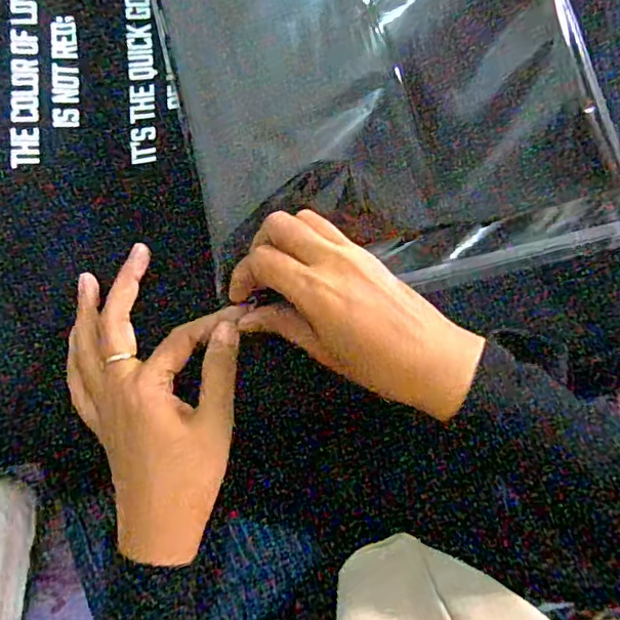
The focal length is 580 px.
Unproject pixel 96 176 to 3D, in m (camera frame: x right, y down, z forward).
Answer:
(-0.138, -0.088, 0.363)

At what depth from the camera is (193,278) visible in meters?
0.35

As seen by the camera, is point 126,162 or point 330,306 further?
point 126,162

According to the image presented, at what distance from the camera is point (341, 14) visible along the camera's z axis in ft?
1.12

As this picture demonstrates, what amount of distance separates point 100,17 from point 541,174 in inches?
12.33

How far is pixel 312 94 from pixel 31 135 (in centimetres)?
18.1

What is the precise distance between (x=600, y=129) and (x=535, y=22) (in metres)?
0.08

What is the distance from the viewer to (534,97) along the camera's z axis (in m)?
0.36

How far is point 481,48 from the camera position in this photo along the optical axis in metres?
0.36

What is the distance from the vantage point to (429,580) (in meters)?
0.35

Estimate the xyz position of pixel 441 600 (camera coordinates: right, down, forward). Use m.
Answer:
(0.069, 0.149, 0.336)

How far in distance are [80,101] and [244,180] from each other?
4.76 inches

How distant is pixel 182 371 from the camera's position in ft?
1.09

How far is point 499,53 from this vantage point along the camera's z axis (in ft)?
1.18

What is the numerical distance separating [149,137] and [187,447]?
19.2cm

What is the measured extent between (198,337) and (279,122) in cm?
14.4

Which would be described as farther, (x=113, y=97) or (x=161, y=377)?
(x=113, y=97)

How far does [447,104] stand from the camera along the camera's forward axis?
0.36 m

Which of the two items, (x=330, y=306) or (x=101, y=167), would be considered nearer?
(x=330, y=306)

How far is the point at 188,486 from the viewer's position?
0.32 meters

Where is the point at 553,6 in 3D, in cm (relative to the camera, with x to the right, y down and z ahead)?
(15.9, -19.8, 35.0)
